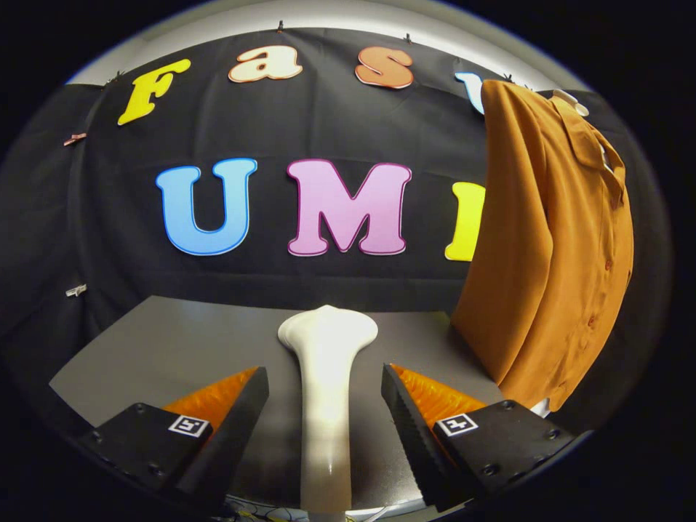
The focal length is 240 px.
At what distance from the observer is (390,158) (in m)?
0.648

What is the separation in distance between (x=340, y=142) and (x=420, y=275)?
1.771ft

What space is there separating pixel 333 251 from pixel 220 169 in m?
0.437

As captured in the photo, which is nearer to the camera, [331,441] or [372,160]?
[331,441]

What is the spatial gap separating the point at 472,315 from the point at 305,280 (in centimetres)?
52.9

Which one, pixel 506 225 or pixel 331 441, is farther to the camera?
pixel 506 225

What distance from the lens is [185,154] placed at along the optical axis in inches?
20.58

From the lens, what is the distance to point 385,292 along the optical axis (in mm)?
758

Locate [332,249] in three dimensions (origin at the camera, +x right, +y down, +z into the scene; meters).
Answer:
(-0.044, -0.040, 0.693)

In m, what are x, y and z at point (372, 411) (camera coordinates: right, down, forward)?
(0.026, 0.159, 0.179)

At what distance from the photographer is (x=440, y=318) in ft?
1.053

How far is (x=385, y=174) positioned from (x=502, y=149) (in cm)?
51.0

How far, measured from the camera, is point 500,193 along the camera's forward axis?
0.630ft

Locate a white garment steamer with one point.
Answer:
(326, 392)

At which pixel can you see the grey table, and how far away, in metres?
[163,355], 0.204 metres

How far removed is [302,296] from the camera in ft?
2.365

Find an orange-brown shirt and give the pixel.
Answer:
(548, 247)

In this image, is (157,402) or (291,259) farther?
(291,259)

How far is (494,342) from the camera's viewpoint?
0.213 m

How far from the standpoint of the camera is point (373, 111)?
599 mm
